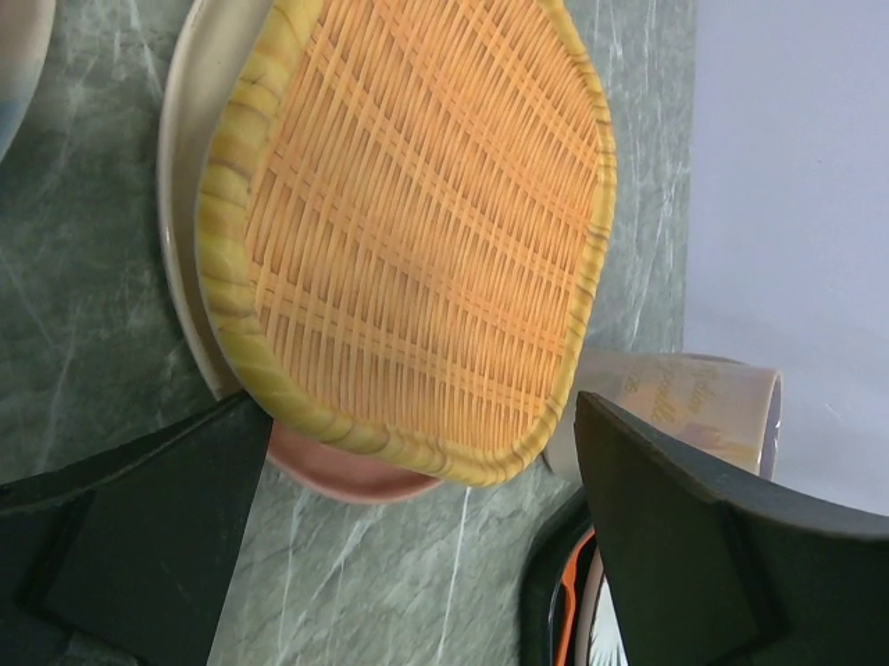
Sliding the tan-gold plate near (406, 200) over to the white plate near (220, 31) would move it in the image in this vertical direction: up.
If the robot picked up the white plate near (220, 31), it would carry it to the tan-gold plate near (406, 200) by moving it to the right in the frame.
